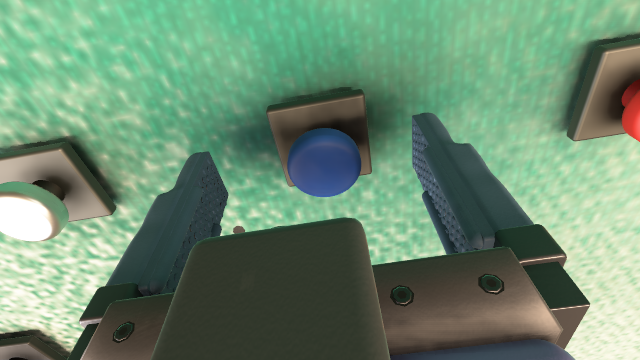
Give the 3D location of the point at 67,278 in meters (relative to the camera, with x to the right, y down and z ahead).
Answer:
(-0.199, 0.078, 0.255)

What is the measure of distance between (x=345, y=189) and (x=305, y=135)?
0.034 metres

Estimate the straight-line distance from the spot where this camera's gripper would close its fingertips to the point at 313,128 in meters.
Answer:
0.018

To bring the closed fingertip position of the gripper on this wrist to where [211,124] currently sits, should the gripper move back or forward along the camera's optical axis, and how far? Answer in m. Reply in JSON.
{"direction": "forward", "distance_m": 0.021}

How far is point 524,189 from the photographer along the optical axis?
0.705ft

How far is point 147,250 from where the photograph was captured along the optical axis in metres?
0.104

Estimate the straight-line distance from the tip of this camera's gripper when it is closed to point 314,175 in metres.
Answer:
0.009

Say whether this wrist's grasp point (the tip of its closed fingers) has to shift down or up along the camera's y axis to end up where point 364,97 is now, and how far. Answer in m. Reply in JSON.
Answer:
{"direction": "up", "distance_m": 0.029}

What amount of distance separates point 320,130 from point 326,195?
0.034 m

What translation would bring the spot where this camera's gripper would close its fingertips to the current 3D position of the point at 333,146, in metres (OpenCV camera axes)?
(0.009, -0.004, -0.012)

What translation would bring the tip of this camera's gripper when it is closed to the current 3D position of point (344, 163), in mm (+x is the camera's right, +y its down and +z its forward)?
(15, 3, -6)

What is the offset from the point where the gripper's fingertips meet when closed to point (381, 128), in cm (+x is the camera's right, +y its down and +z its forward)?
(3.8, -1.8, 2.6)

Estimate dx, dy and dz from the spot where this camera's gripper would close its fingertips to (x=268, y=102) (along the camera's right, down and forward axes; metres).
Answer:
(-0.024, -0.030, 0.014)

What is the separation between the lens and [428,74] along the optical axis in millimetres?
166

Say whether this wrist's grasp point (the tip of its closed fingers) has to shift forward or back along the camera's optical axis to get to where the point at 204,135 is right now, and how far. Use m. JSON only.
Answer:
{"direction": "forward", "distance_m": 0.025}

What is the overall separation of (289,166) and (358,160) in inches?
1.29

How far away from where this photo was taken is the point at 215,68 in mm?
161

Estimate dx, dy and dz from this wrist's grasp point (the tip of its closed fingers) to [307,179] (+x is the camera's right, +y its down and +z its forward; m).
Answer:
(-0.003, 0.011, -0.001)

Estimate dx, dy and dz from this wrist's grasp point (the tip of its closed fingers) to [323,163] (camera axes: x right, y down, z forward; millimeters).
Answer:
(5, 3, -7)

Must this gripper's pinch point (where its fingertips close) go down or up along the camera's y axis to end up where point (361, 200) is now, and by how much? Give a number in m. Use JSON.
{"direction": "down", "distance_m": 0.025}
